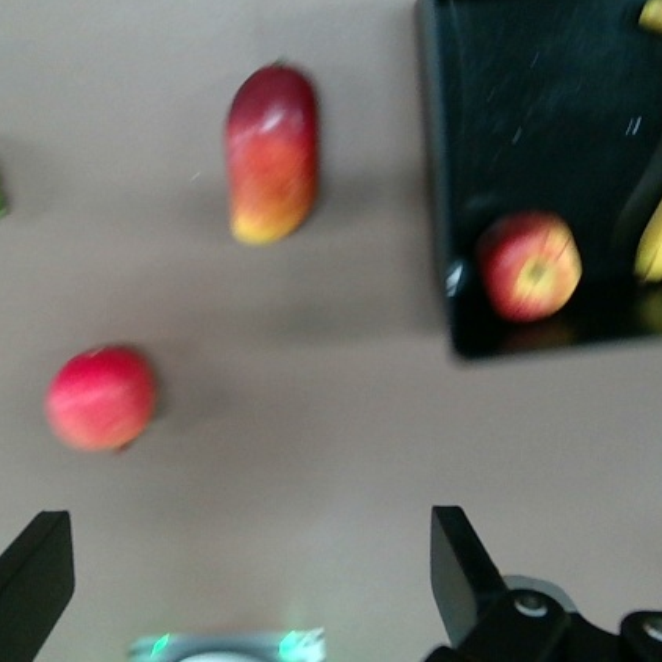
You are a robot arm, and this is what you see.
Question: Please tell me the depth of the plain red fruit at (102, 396) as seen from the camera. In cm, please.
Answer: 46

Question: Could you tell me whether the plain red fruit at (102, 396) would fit into a gap 4.8 centimeters wide? Write 1 for yes and 0 for no.
Answer: 0

